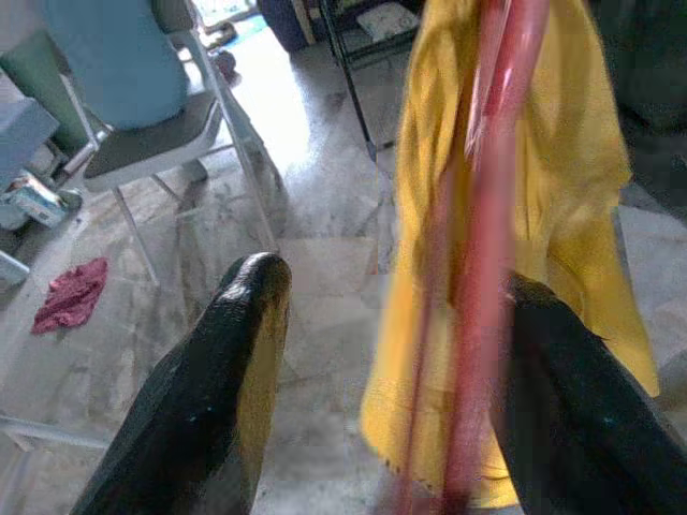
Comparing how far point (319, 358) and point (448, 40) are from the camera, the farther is point (319, 358).
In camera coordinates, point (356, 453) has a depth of 86.8 cm.
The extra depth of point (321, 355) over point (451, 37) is 89.3 cm.
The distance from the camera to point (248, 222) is 141.8 cm.
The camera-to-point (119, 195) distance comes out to 124.4 cm.
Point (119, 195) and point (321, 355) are 74.9 cm apart.
